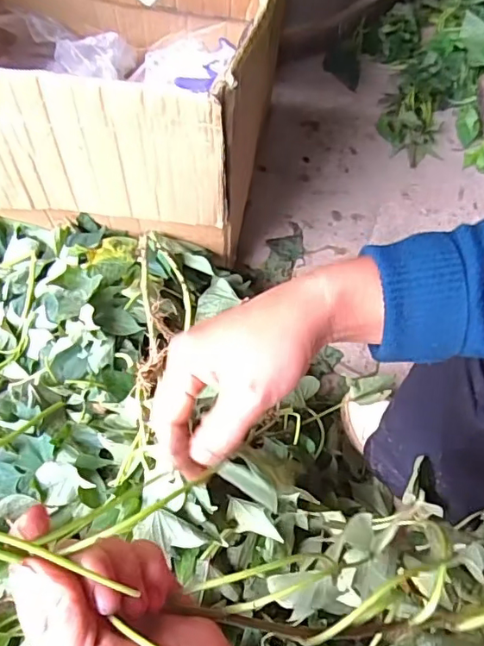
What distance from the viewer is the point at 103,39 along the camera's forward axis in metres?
0.958

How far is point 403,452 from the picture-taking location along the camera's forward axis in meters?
0.614

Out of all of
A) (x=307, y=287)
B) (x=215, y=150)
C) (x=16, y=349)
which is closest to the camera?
(x=307, y=287)

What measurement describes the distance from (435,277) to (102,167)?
0.496 metres

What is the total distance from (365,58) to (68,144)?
78.7 cm

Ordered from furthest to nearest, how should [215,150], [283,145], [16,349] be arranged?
[283,145], [16,349], [215,150]

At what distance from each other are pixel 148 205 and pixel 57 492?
1.248 feet

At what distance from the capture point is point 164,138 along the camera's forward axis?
0.620 m

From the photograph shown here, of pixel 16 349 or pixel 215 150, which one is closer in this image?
pixel 215 150

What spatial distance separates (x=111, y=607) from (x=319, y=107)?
41.80 inches

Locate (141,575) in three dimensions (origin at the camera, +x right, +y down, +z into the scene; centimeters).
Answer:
(-4.8, 12.2, 24.2)

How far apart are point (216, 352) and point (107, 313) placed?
0.442 metres

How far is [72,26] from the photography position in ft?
3.249

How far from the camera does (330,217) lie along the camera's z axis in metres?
0.970

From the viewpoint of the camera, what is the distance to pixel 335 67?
3.860ft

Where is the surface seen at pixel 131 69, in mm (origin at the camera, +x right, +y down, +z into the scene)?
(-203, -451, 1008)

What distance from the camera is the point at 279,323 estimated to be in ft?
0.917

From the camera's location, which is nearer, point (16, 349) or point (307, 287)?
point (307, 287)

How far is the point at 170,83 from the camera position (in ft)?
3.295

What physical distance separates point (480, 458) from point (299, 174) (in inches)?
26.00

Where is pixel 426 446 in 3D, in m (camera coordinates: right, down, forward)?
(0.204, 0.141, 0.591)

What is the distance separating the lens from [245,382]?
27.3 centimetres
